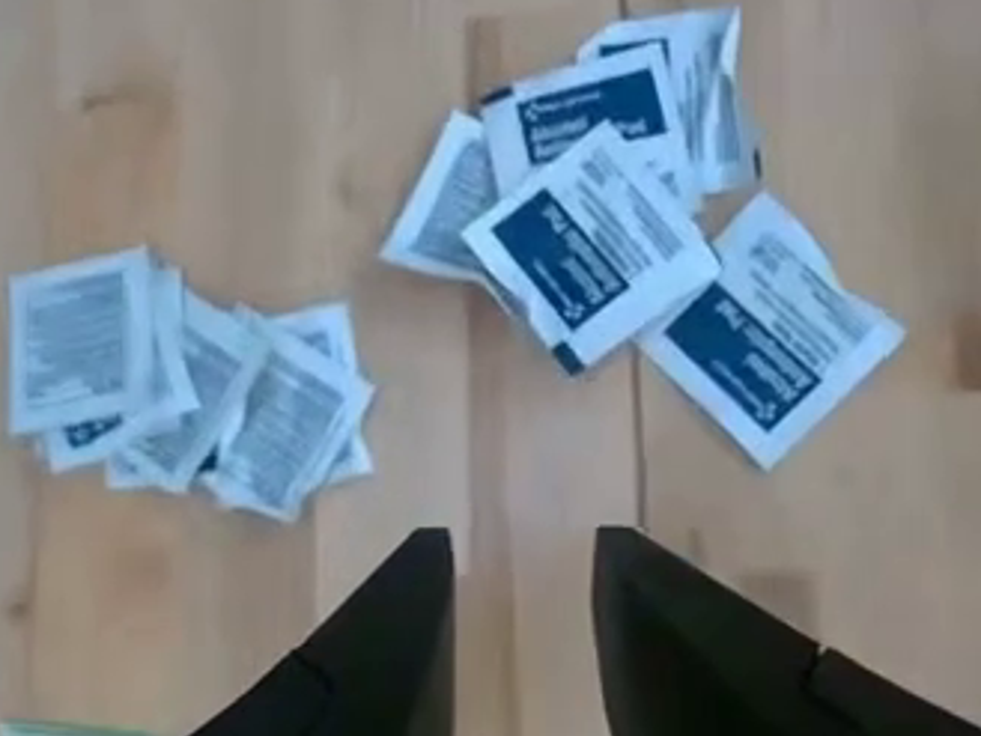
Q1. How wide should I open the fingers to get around the alcohol pad packet at (591,251) (millimetres)? Tell me briefly.
A1. Side to side, the width of the alcohol pad packet at (591,251) is about 48 mm.

